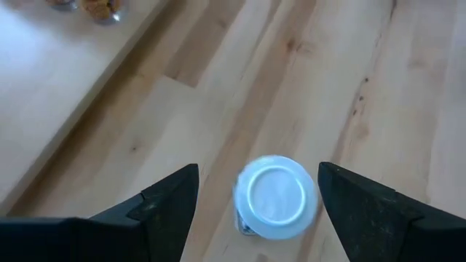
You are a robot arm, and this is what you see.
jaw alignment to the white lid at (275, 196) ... Right by 1 centimeter, then down by 2 centimeters
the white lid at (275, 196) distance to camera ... 13 centimeters
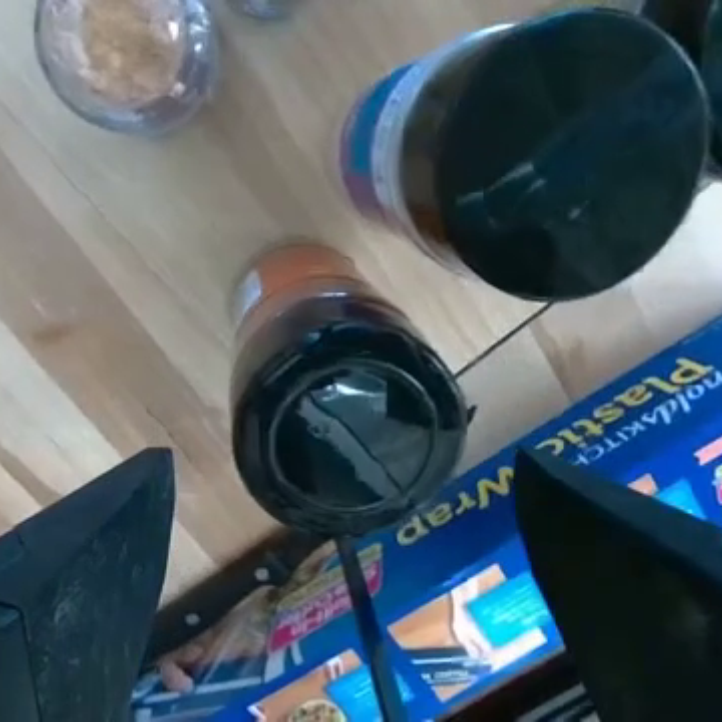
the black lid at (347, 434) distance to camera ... 12 centimeters
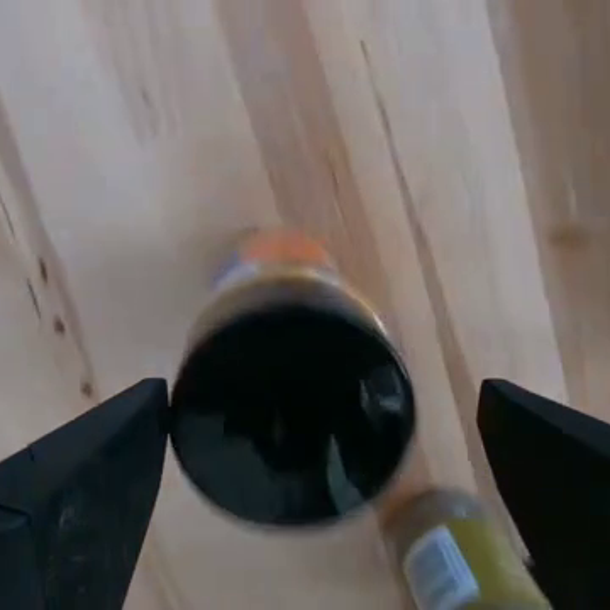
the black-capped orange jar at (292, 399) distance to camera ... 10 centimeters
